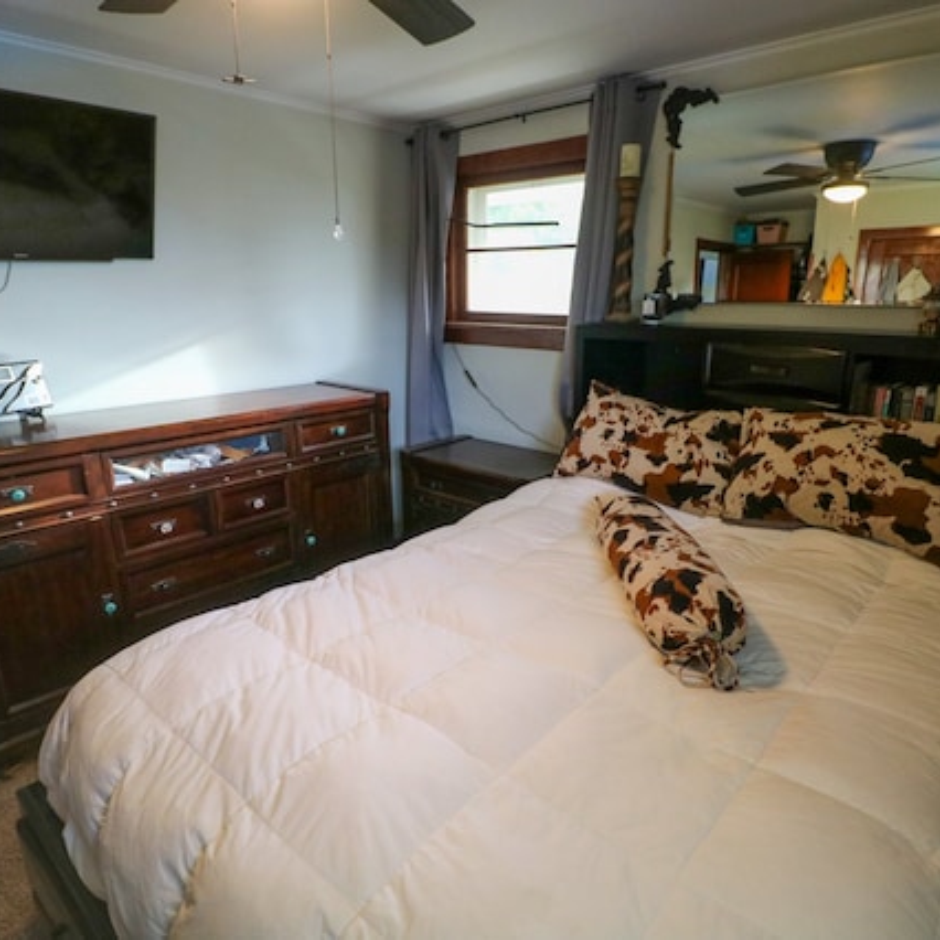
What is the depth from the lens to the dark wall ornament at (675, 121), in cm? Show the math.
Edge pixels: (713, 89), (667, 144)
Actual span across the view ≈ 29.3 cm
Span in pixels = √((713 − 667)² + (144 − 89)²) = 72 px
Focal length ≈ 630 px
Depth = focal length × actual span / span in pixels = 630 × 29.3 / 72 = 256.4 cm
